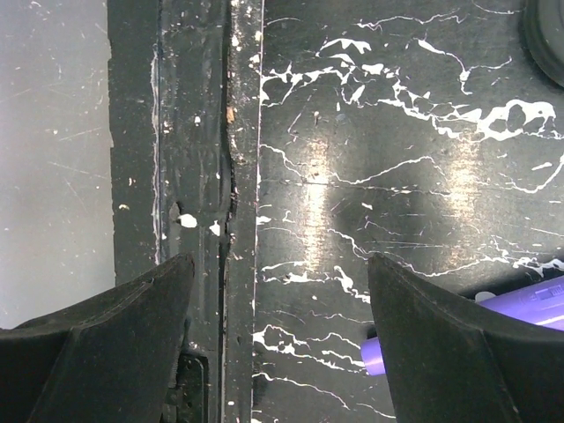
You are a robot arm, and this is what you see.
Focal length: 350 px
> Give me the range from the camera to pixel column 431, row 12.
23.2 cm.
> Could you estimate how much farther pixel column 352, row 385 is from the camera than pixel column 441, row 379?
20.4 cm more distance.
> I'm trying to tell which is farther from the camera, pixel column 524, row 169 or pixel column 201, row 256.
Pixel column 201, row 256, I'd say.
> Who is nearer to the camera, pixel column 492, row 95 or pixel column 52, row 151?
Pixel column 492, row 95 is the nearer one.
